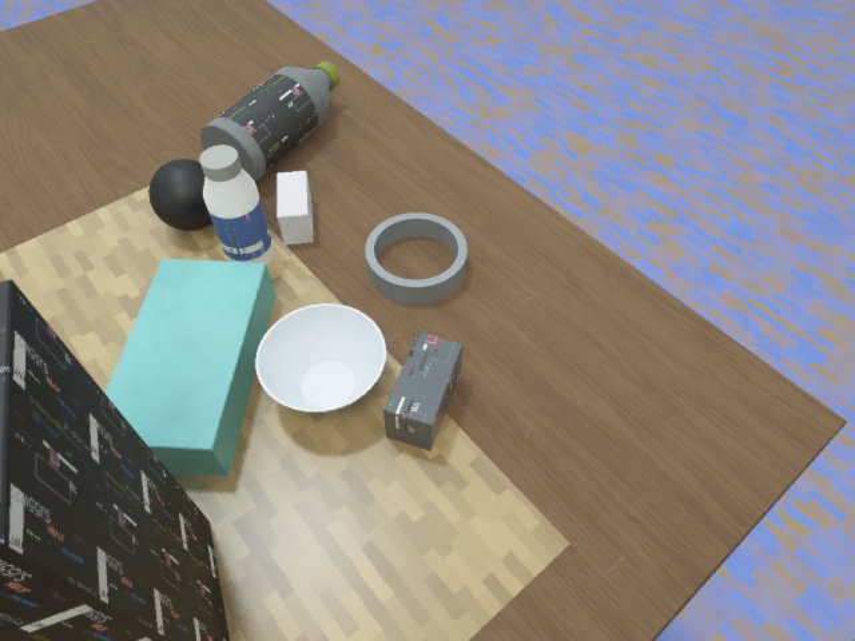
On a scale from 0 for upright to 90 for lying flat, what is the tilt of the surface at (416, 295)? around 0°
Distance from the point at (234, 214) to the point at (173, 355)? around 0.130 m
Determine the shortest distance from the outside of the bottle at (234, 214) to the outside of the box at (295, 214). around 0.010 m
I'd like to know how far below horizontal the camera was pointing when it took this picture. around 53°
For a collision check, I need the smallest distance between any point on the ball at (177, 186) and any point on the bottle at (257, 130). around 0.029 m
